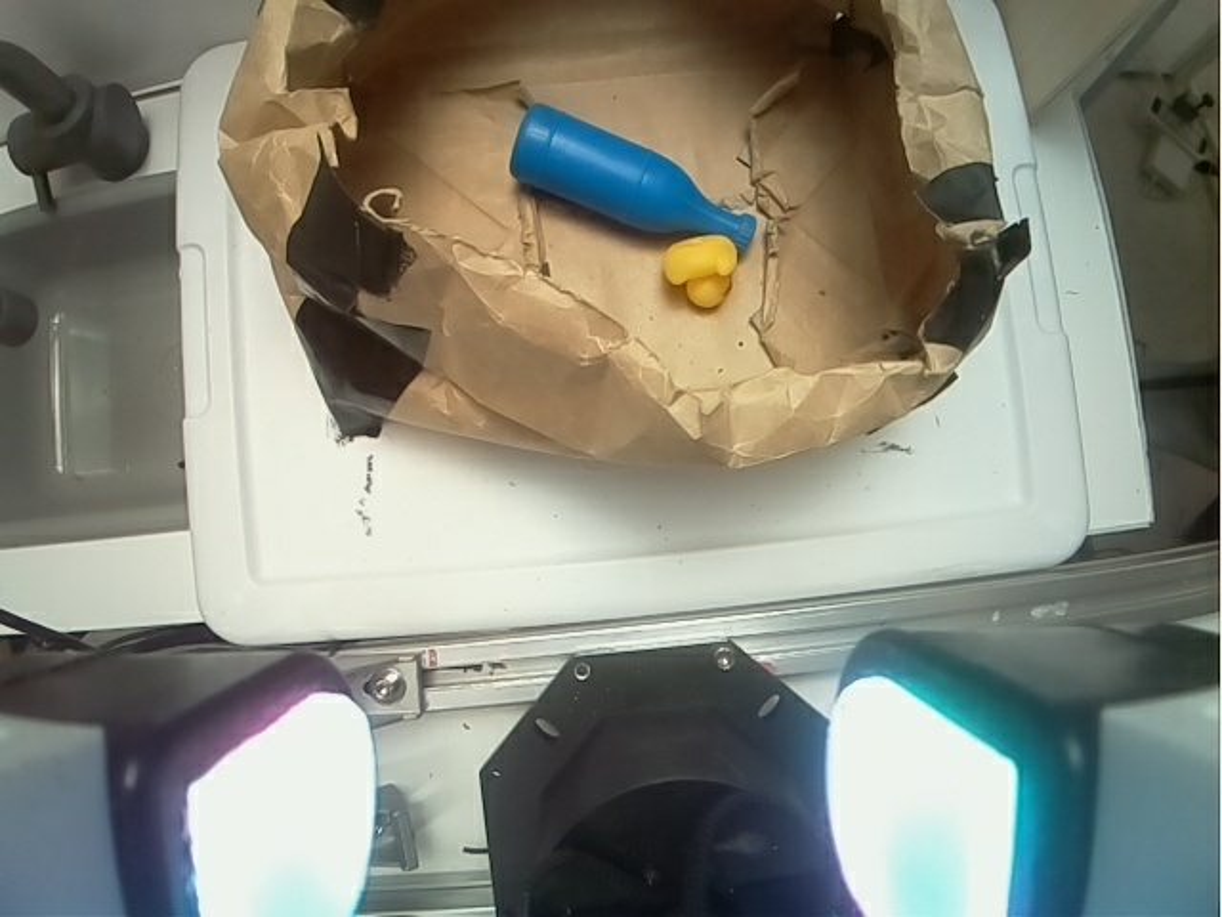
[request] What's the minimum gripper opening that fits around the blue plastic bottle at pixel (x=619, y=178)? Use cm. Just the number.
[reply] 3.3
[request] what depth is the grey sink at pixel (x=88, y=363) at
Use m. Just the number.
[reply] 0.294
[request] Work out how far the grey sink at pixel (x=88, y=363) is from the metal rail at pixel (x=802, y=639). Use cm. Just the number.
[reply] 36.4
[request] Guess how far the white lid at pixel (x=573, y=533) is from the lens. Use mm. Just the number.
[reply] 280
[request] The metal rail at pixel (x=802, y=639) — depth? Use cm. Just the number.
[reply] 27.8
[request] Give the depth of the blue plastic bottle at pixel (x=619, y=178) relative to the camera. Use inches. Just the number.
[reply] 10.5
